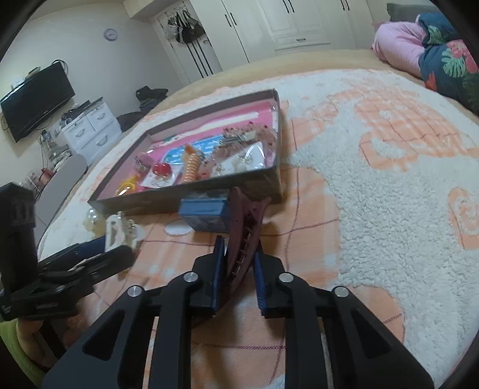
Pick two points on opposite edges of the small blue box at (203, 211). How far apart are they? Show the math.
True span ≈ 3.3 cm
Endpoints: (202, 192), (205, 231)
Span in the image = √((205 - 202)² + (231 - 192)²) = 39 px
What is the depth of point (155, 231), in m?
0.179
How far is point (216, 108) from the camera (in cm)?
32.1
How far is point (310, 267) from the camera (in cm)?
10.2
